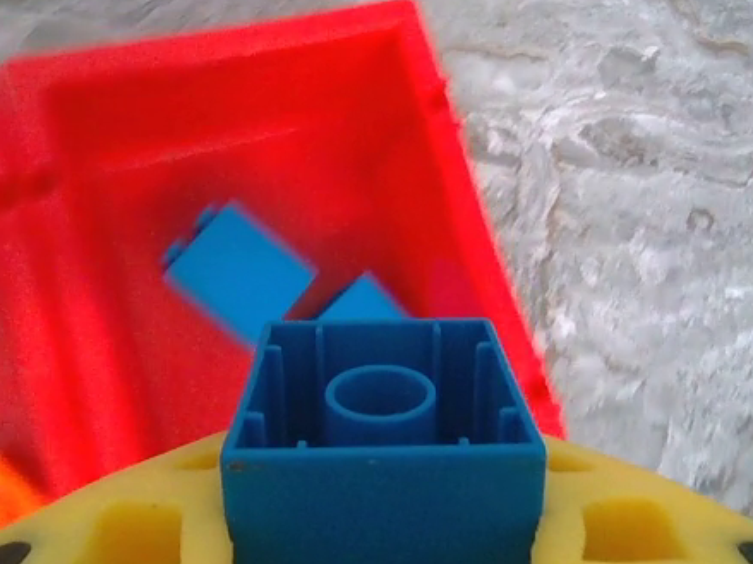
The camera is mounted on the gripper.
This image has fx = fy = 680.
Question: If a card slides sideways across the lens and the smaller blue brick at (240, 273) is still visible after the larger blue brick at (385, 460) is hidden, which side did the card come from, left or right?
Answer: right

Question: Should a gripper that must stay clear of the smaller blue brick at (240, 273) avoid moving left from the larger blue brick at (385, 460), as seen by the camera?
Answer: yes

